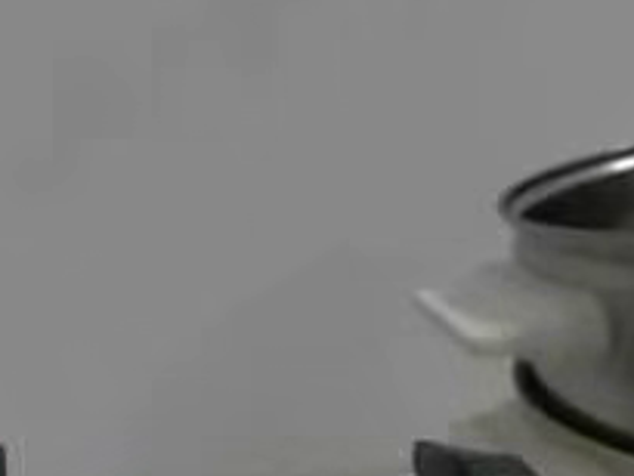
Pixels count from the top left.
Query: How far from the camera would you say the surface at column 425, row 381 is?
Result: 28.5 inches.
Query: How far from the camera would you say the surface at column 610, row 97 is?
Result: 27.9 inches.
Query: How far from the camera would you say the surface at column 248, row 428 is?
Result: 28.1 inches.
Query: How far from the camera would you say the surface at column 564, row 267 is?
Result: 14.3 inches.
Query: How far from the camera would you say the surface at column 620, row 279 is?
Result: 13.4 inches.
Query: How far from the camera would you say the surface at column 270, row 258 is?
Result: 27.6 inches.
